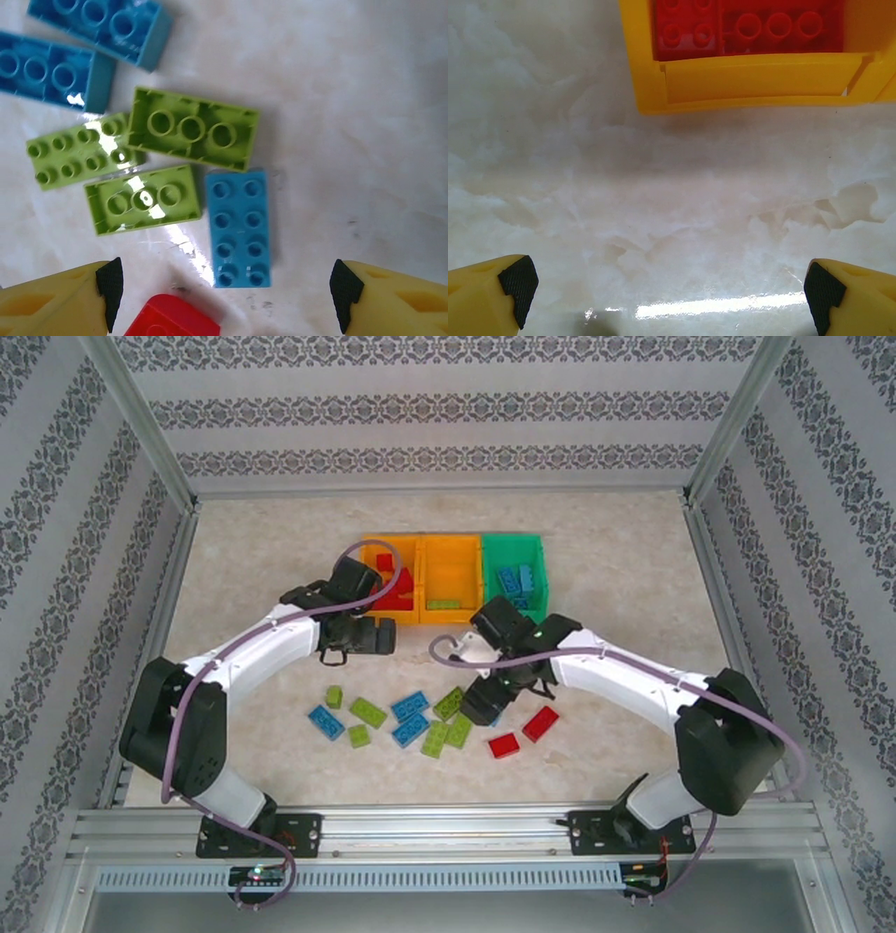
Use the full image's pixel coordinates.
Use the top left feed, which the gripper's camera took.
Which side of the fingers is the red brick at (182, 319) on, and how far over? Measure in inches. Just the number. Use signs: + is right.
-1.0

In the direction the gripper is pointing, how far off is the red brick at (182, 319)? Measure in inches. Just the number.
1.4

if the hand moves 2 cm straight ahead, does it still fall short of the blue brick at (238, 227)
yes

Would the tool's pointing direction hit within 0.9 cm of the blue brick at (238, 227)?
no

